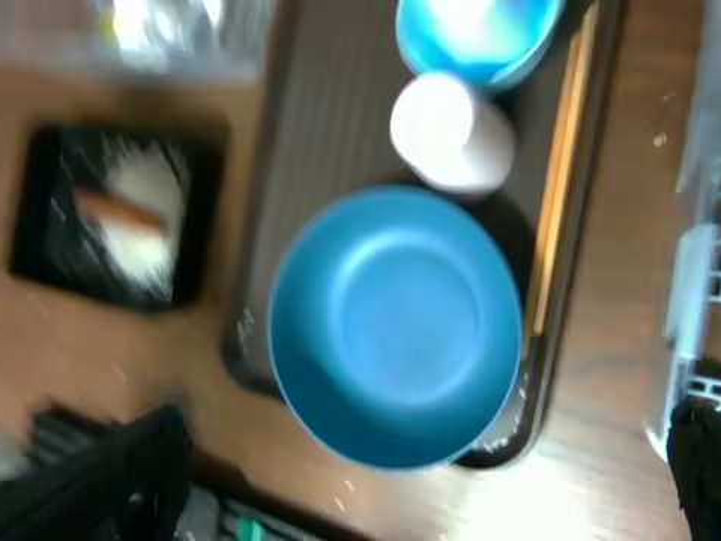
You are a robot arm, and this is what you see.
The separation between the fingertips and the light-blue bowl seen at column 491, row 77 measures 12.0 inches.
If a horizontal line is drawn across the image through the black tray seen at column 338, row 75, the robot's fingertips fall below it.
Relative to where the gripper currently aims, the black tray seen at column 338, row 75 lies 2.9 inches to the left and 1.9 inches up.
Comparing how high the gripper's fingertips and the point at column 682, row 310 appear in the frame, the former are lower.
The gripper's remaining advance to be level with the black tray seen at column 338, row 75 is 15.5 inches.
